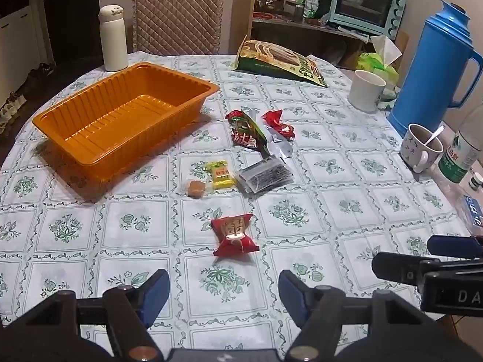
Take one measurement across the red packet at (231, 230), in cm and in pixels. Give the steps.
Real span ≈ 4.6 cm
Edge pixels: (229, 216), (237, 255)
Apparent span = sqrt((237 - 229)^2 + (255 - 216)^2) = 40 px
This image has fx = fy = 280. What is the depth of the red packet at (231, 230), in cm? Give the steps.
Distance from the camera = focal length * real span / apparent span = 280 * 4.6 / 40 = 32.2 cm
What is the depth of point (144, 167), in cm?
40.0
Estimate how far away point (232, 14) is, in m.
1.25
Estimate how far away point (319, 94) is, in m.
0.61
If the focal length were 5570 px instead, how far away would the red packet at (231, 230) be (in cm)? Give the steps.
Distance from the camera = focal length * real span / apparent span = 5570 * 4.6 / 40 = 640.5 cm
